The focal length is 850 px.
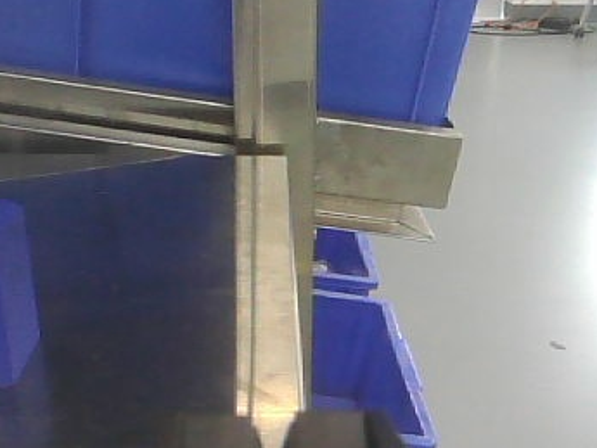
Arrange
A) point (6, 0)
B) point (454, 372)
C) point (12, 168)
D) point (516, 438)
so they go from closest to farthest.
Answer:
point (12, 168), point (6, 0), point (516, 438), point (454, 372)

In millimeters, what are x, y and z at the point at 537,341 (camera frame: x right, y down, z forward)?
(497, 246, 1797)

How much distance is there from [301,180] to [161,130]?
12.5 cm

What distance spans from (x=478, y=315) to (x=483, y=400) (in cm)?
31.4

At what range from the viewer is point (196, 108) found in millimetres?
689

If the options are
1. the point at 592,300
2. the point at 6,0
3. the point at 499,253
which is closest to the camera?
the point at 6,0

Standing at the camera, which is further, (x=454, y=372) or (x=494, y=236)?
(x=494, y=236)

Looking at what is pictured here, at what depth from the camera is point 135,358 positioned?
38.1 cm

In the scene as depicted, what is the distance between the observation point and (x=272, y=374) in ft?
1.234

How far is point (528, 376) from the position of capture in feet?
5.535

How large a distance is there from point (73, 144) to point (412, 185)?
0.279 m

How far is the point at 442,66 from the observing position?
717mm

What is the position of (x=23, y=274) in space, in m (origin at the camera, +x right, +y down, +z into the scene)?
(-0.118, 0.022, 0.364)

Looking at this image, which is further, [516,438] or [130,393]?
[516,438]

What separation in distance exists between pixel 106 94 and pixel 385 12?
9.16 inches

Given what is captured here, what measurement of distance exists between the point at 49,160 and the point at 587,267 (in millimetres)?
1714

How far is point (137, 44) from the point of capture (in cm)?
69.7

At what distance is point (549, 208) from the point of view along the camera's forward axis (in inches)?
95.68

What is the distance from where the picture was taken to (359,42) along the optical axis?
0.699 m

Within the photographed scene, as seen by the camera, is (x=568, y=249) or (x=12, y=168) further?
(x=568, y=249)

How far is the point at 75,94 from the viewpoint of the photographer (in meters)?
0.685

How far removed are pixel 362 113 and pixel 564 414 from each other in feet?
3.445

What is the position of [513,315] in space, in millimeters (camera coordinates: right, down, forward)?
(471, 202, 1893)
